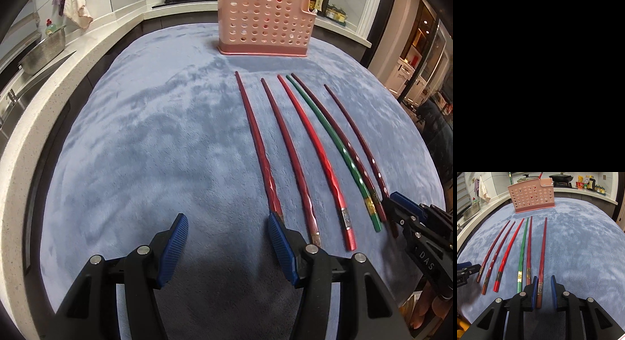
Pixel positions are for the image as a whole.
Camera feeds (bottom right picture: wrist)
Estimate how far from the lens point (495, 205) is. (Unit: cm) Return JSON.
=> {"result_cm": 50.7}
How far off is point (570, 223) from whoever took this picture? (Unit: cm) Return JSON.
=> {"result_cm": 20.3}
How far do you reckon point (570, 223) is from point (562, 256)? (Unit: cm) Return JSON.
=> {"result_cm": 11.8}
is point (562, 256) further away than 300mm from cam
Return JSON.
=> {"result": false}
